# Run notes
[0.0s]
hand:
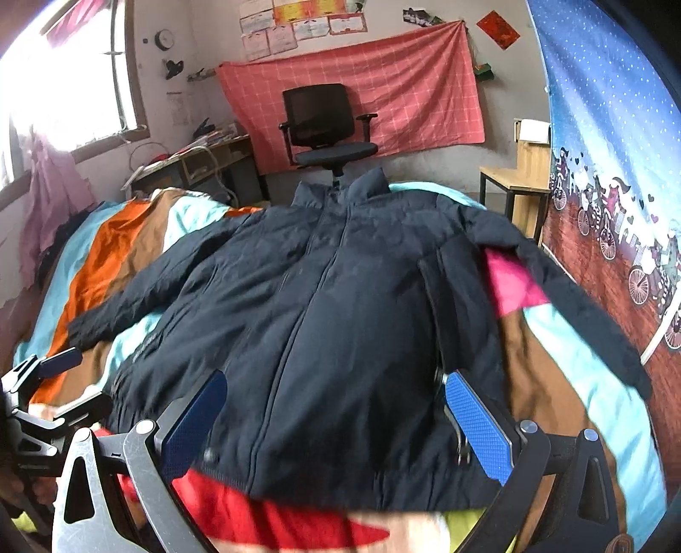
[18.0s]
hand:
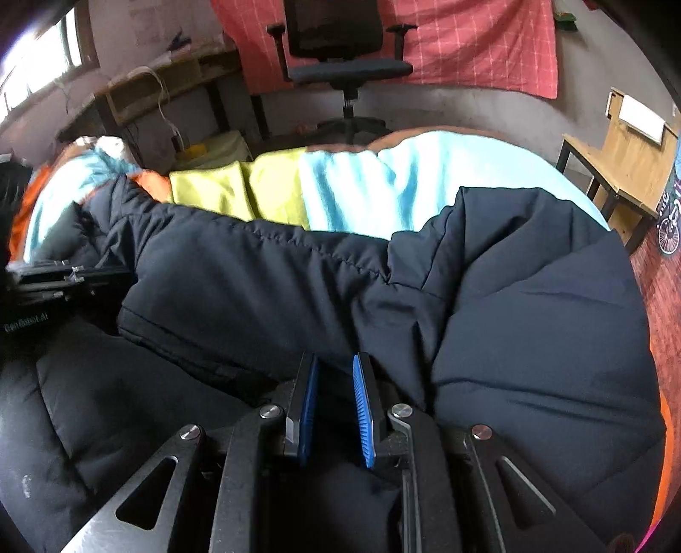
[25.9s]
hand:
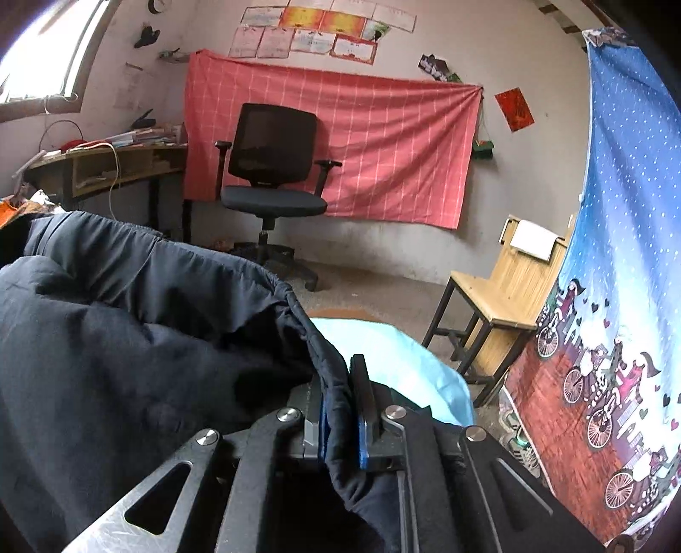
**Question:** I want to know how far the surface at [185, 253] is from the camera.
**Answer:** 0.133 m.

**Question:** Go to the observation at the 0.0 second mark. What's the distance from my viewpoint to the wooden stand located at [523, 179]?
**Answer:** 0.923 m.

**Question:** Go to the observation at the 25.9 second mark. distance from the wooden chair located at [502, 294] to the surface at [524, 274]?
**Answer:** 0.162 m.

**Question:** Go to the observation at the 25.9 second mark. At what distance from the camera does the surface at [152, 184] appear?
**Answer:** 1.338 m.

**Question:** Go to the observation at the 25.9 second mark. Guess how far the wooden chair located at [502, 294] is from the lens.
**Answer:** 0.878 m.

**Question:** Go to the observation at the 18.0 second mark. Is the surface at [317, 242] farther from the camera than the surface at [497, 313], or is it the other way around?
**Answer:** The surface at [317, 242].

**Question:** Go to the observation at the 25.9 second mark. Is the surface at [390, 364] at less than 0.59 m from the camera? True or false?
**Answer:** True.

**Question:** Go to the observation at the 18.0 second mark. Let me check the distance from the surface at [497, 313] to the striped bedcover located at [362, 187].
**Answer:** 0.144 m.

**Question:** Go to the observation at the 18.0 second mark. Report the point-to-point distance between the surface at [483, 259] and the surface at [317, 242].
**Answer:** 0.088 m.

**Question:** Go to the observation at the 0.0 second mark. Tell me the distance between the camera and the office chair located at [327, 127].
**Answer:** 1.526 m.

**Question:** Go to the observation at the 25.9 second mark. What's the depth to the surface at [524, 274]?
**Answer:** 0.893 m.

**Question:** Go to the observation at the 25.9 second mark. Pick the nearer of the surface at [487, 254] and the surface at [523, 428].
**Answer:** The surface at [523, 428].

